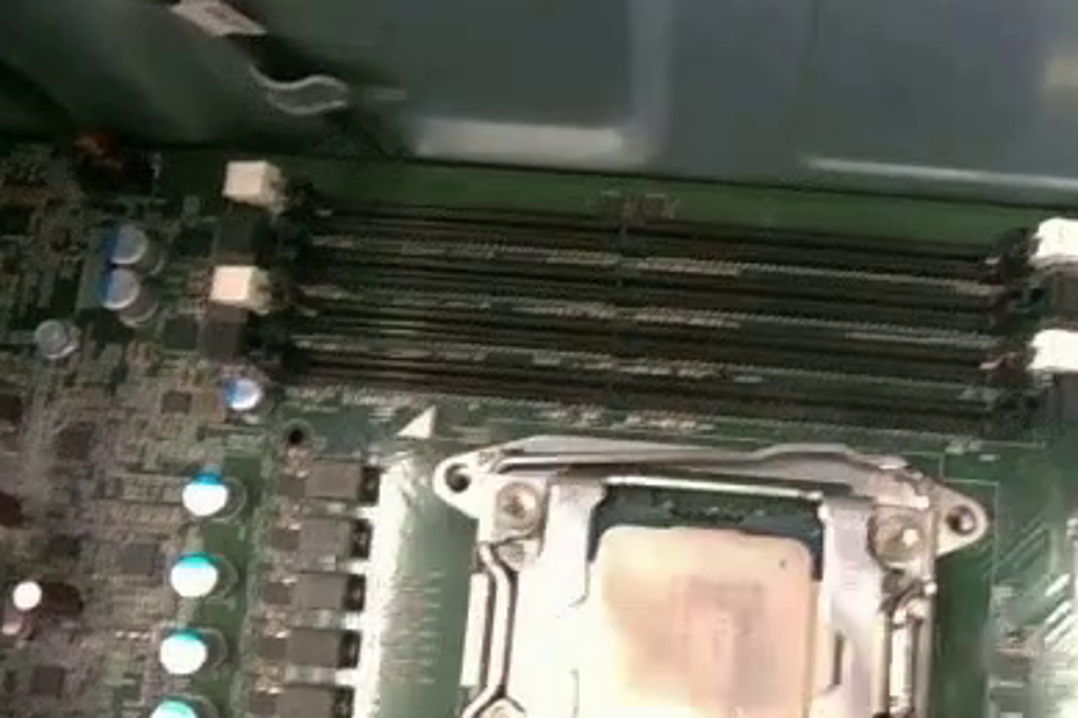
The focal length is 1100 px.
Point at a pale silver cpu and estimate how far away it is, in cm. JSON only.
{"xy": [705, 622], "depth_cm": 19.5}
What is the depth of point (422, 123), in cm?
21.1
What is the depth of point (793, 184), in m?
0.215
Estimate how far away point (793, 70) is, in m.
0.178
